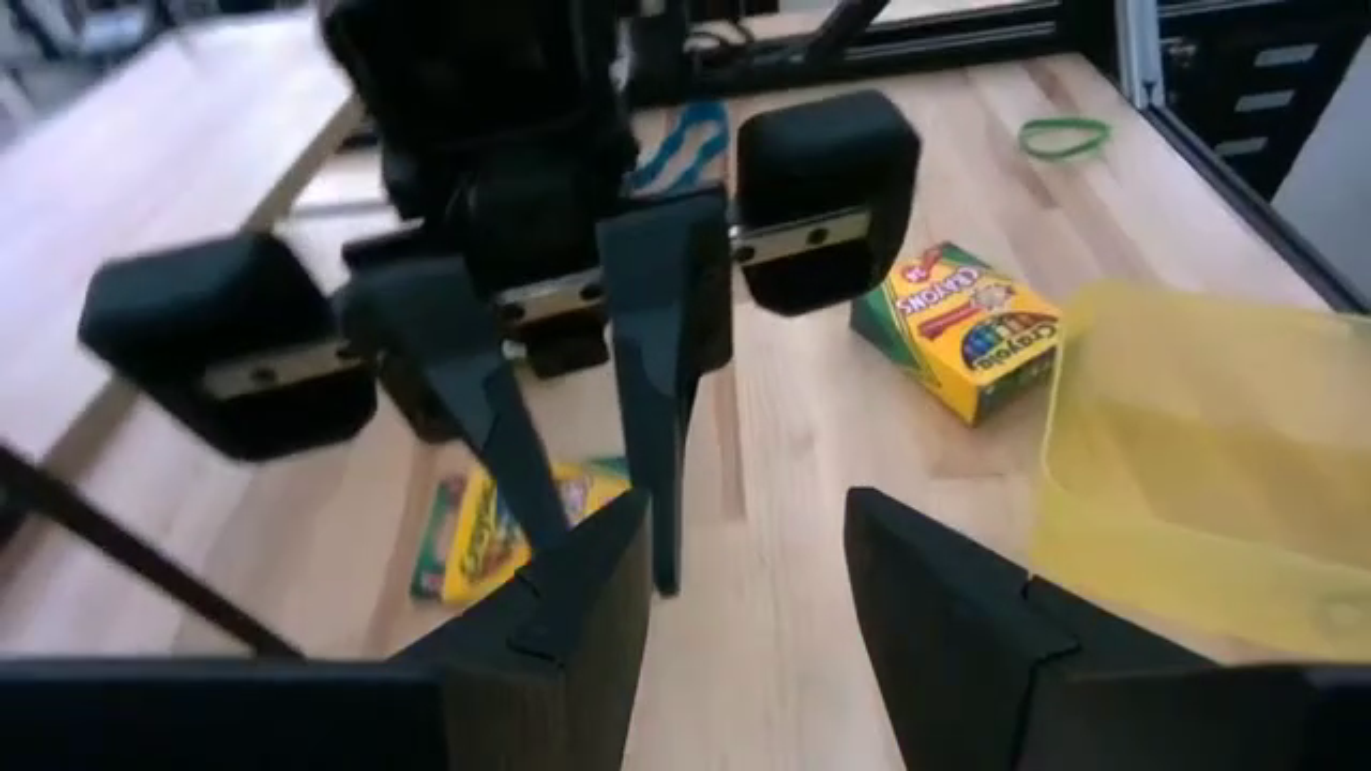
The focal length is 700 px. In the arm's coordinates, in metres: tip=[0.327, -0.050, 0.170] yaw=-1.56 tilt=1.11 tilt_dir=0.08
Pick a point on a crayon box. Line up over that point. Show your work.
Crayon box: pixel (483, 525)
Going straight down, the gripper lands: below the picture
Offset right in the picture ≈ -0.135 m
Offset up in the picture ≈ 0.120 m
Picture right, in the arm's axes = (cos(yaw), sin(yaw)) = (cos(-1.56), sin(-1.56)) = (0.011, -1.000)
Picture up, in the arm's axes = (-sin(yaw), cos(yaw)) = (1.000, 0.011)
Move = offset right * picture right + offset up * picture up = -0.135 * (0.011, -1.000) + 0.120 * (1.000, 0.011) = (0.119, 0.136) m
Target = tip + move = (0.327, -0.050) + (0.119, 0.136) = (0.446, 0.086) m
Length of the move = sqrt(0.119^2 + 0.136^2) = 0.181 m
Already lined up (within 0.02 m)? 0.181 >= 0.02, so no
